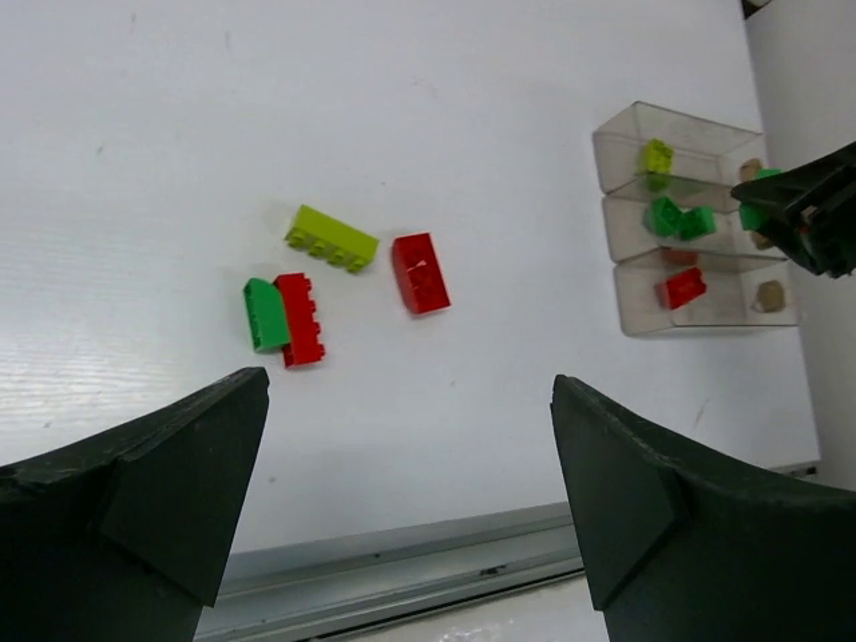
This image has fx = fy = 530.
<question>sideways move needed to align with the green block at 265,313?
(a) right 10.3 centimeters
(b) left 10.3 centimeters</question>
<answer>b</answer>
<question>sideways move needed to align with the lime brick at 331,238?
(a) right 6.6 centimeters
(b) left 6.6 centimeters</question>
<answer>b</answer>
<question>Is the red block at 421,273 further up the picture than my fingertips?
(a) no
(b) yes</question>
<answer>b</answer>
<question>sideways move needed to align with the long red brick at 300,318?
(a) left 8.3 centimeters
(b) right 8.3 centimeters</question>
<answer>a</answer>
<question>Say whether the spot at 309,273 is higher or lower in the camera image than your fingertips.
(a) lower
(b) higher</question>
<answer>b</answer>
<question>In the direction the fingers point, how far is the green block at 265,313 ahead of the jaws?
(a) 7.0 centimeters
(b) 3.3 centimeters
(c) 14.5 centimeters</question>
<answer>c</answer>
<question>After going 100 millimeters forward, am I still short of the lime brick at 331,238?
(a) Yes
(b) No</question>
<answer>a</answer>
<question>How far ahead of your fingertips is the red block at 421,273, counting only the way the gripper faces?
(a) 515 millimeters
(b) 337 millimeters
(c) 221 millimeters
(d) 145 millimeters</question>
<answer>c</answer>
